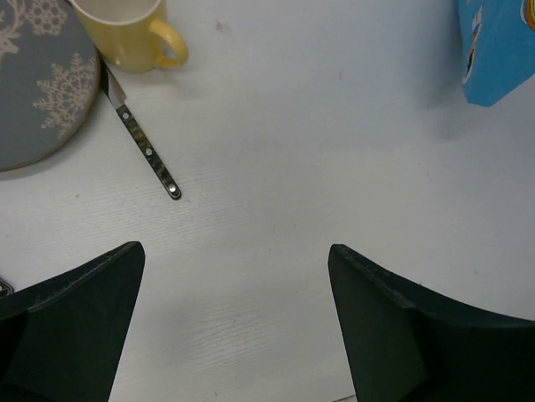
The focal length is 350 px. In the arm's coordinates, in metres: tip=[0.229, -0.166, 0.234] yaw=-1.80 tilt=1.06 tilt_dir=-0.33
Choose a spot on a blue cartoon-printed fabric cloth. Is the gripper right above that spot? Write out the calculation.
Blue cartoon-printed fabric cloth: pixel (496, 19)
Spot straight below the gripper: (204, 260)
Offset right in the picture ≈ 0.225 m
Offset up in the picture ≈ 0.197 m
Picture right, in the arm's axes = (cos(yaw), sin(yaw)) = (cos(-1.80), sin(-1.80)) = (-0.227, -0.974)
Picture up, in the arm's axes = (-sin(yaw), cos(yaw)) = (0.974, -0.227)
Move = offset right × picture right + offset up × picture up = 0.225 × (-0.227, -0.974) + 0.197 × (0.974, -0.227) = (0.141, -0.264) m
New position = tip + move = (0.229, -0.166) + (0.141, -0.264) = (0.370, -0.430) m
Length of the move = √(0.141² + (-0.264)²) = 0.299 m
Lined up (within 0.02 m)? 0.299 ≥ 0.02, so no
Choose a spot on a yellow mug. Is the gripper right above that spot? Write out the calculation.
Yellow mug: pixel (125, 24)
Spot straight below the gripper: (204, 260)
Offset right in the picture ≈ -0.077 m
Offset up in the picture ≈ 0.187 m
Picture right, in the arm's axes = (cos(yaw), sin(yaw)) = (cos(-1.80), sin(-1.80)) = (-0.227, -0.974)
Picture up, in the arm's axes = (-sin(yaw), cos(yaw)) = (0.974, -0.227)
Move = offset right × picture right + offset up × picture up = -0.077 × (-0.227, -0.974) + 0.187 × (0.974, -0.227) = (0.200, 0.033) m
New position = tip + move = (0.229, -0.166) + (0.200, 0.033) = (0.429, -0.133) m
Length of the move = √(0.200² + 0.033²) = 0.203 m
Lined up (within 0.02 m)? 0.203 ≥ 0.02, so no
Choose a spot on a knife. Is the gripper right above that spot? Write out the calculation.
Knife: pixel (116, 94)
Spot straight below the gripper: (204, 260)
Offset right in the picture ≈ -0.101 m
Offset up in the picture ≈ 0.176 m
Picture right, in the arm's axes = (cos(yaw), sin(yaw)) = (cos(-1.80), sin(-1.80)) = (-0.227, -0.974)
Picture up, in the arm's axes = (-sin(yaw), cos(yaw)) = (0.974, -0.227)
Move = offset right × picture right + offset up × picture up = -0.101 × (-0.227, -0.974) + 0.176 × (0.974, -0.227) = (0.194, 0.058) m
New position = tip + move = (0.229, -0.166) + (0.194, 0.058) = (0.423, -0.108) m
Length of the move = √(0.194² + 0.058²) = 0.202 m
Lined up (within 0.02 m)? 0.202 ≥ 0.02, so no
